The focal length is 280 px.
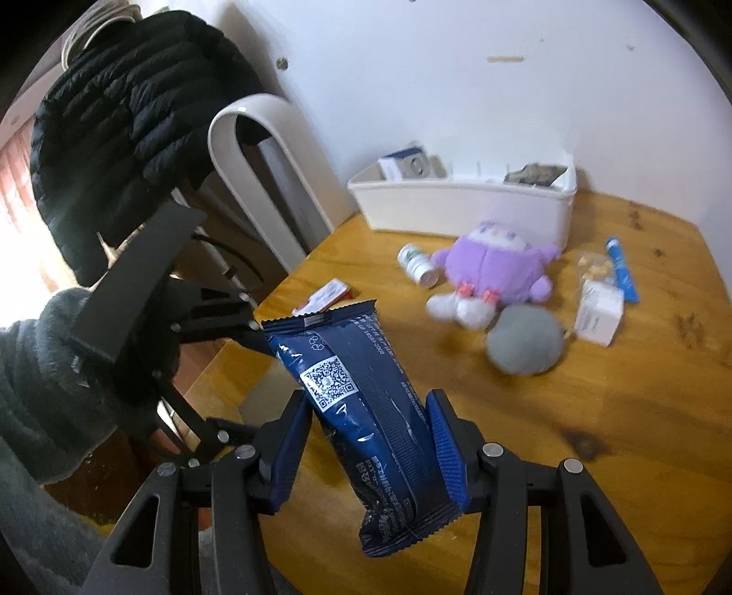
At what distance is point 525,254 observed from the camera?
0.702 ft

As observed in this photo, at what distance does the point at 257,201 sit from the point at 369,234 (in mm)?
313

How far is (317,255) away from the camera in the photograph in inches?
17.56

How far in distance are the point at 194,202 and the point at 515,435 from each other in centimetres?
81.6

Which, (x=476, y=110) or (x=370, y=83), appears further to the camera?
(x=370, y=83)

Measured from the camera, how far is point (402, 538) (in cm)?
8.9

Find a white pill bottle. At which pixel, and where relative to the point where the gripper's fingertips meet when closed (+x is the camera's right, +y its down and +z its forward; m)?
(417, 264), offset (0.053, -0.094, 0.170)

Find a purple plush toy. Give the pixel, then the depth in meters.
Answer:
(494,270), 0.219 meters

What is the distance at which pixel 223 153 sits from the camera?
1.471ft

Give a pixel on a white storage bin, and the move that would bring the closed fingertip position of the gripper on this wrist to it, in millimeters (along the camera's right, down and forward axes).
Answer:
(462, 206), offset (117, -175, 191)

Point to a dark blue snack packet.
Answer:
(361, 412)

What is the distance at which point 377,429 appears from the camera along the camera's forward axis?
0.10 metres

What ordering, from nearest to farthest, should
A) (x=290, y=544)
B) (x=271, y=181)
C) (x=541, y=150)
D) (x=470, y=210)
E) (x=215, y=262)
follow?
(x=290, y=544) → (x=470, y=210) → (x=541, y=150) → (x=215, y=262) → (x=271, y=181)

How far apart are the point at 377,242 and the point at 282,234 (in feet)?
1.11

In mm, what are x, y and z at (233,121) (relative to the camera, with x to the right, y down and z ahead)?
(-260, -377, 399)

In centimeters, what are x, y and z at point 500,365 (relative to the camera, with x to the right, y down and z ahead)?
(10.4, 3.8, 20.4)

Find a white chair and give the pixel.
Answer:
(300, 149)

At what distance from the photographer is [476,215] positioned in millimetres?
316

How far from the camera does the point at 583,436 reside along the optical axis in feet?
0.49

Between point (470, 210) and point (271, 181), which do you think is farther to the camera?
point (271, 181)

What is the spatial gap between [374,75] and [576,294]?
574mm

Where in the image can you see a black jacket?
(132, 115)

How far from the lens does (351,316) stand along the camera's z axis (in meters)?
0.12
